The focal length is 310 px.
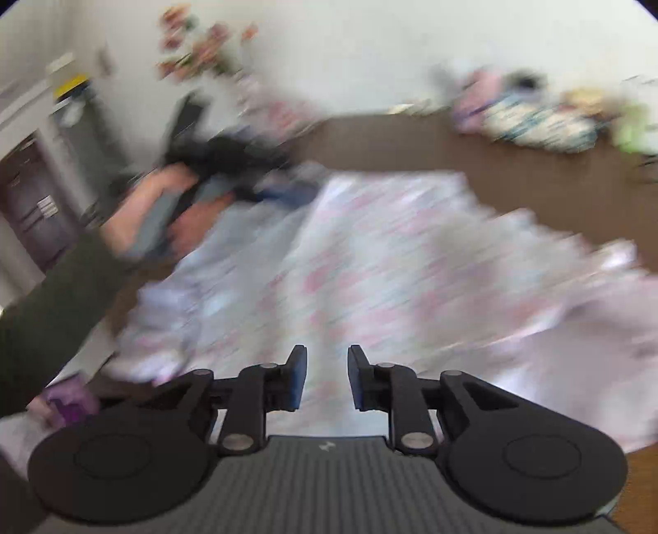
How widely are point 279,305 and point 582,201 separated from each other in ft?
1.171

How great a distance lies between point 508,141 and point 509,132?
0.074ft

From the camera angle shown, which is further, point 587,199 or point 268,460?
point 587,199

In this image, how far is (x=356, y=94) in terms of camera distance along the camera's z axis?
29.07 inches

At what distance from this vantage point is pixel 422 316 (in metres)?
0.217

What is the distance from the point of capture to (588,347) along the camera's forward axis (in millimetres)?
149

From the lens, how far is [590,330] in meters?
0.155

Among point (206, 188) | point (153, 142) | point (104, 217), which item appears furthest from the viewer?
point (104, 217)

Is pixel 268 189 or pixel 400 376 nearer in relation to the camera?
pixel 400 376

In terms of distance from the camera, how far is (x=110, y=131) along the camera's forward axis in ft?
7.487

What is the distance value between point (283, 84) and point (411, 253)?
87.3 cm

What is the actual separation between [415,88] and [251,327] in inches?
27.11

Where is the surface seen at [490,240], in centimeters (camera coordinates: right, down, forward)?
(14.1, -3.3, 24.1)

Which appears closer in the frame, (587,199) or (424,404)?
(424,404)

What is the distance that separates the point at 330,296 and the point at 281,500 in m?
0.224

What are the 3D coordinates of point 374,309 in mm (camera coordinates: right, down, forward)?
(35, 24, 237)

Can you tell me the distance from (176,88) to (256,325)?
5.284ft

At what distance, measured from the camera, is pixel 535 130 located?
0.343 m

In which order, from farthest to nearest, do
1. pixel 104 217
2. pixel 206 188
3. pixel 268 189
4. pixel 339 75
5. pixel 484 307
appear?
1. pixel 104 217
2. pixel 339 75
3. pixel 268 189
4. pixel 206 188
5. pixel 484 307

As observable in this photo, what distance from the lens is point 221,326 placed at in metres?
0.276

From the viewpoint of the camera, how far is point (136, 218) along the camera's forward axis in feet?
0.803

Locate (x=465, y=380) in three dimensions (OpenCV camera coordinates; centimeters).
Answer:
(4.0, 3.0, 8.1)

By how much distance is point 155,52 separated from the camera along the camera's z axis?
1108mm
